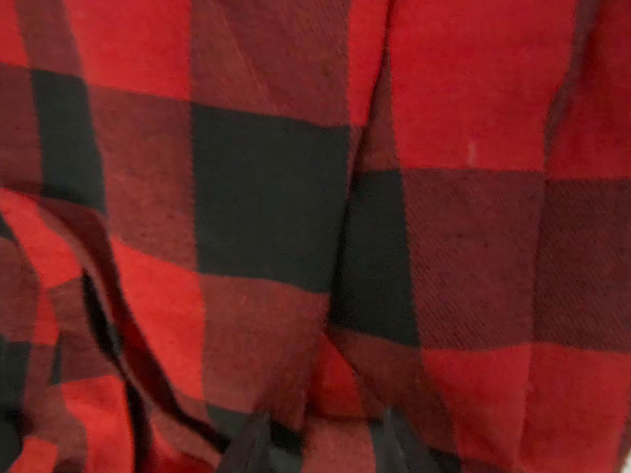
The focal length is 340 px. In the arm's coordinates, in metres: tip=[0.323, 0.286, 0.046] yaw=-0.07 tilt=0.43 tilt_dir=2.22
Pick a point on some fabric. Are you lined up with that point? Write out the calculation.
Fabric: pixel (325, 168)
Going straight down, the gripper lands at: (325, 412)
Gap right in the picture ≈ 0.003 m
Gap up in the picture ≈ 0.066 m
Picture right, in the arm's axes = (cos(yaw), sin(yaw)) = (cos(-0.07), sin(-0.07)) = (0.998, -0.070)
Picture up, in the arm's axes = (-sin(yaw), cos(yaw)) = (0.070, 0.998)
Move = gap right · picture right + gap up · picture up = 0.003 · (0.998, -0.070) + 0.066 · (0.070, 0.998) = (0.008, 0.066) m
Target = tip + move = (0.323, 0.286) + (0.008, 0.066) = (0.331, 0.352) m
Distance to move = √(0.008² + 0.066²) = 0.066 m
Lined up (within 0.02 m)? 0.066 ≥ 0.02, so no
